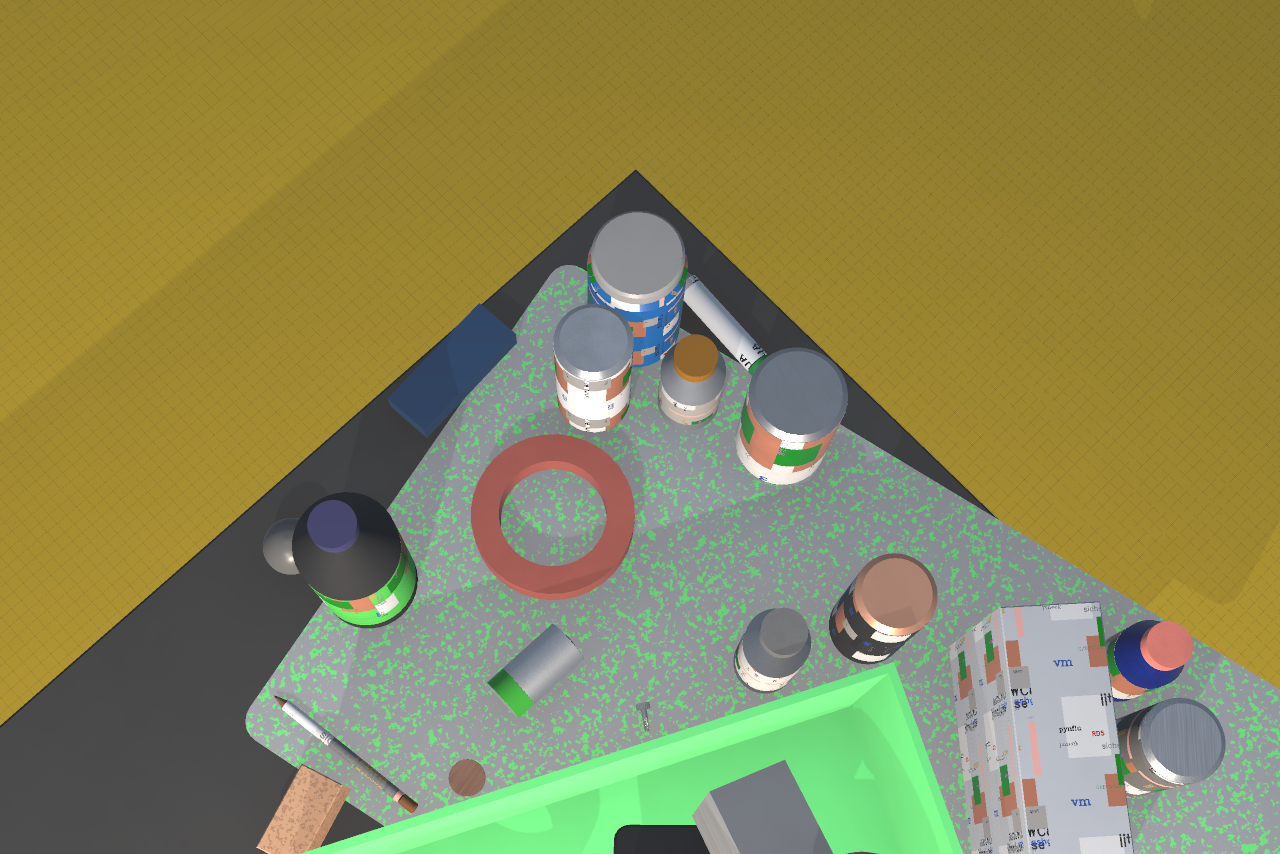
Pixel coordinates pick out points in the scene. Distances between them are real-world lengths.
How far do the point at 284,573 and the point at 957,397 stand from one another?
3.613 feet

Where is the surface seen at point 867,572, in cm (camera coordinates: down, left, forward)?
(9.2, -14.4, 109.0)

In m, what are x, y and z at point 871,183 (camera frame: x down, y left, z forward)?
(-0.306, -0.291, 2.164)

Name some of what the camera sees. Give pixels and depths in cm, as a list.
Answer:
- bottle (1146, 657): 110.4 cm

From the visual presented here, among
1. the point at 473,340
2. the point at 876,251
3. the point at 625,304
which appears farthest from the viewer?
the point at 876,251

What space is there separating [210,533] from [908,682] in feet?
3.511

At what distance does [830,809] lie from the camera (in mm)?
1177

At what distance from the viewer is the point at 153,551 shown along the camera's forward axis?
2.012 metres

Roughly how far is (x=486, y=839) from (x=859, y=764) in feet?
0.855

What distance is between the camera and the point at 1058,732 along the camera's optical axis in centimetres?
103.9

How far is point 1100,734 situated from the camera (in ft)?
3.408

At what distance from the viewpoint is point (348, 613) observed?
3.774ft

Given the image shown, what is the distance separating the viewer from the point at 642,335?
119.0 centimetres

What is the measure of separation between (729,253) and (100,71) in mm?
831

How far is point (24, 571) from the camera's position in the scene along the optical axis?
2.002m

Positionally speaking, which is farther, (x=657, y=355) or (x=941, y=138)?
(x=941, y=138)

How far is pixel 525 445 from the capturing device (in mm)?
1222

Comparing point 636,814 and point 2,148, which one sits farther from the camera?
point 2,148
